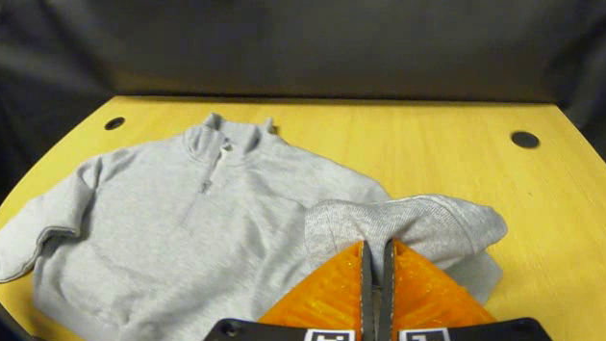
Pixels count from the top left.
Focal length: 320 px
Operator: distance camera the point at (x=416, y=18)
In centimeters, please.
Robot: about 43.7 cm
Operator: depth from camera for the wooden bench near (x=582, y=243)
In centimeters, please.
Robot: about 25.4 cm
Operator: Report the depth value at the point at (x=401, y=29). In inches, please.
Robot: about 17.9 in
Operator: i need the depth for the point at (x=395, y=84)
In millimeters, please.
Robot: about 530 mm
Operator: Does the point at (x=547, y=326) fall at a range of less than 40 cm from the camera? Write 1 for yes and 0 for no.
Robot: 1
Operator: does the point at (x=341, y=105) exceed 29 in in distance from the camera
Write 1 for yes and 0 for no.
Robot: 0
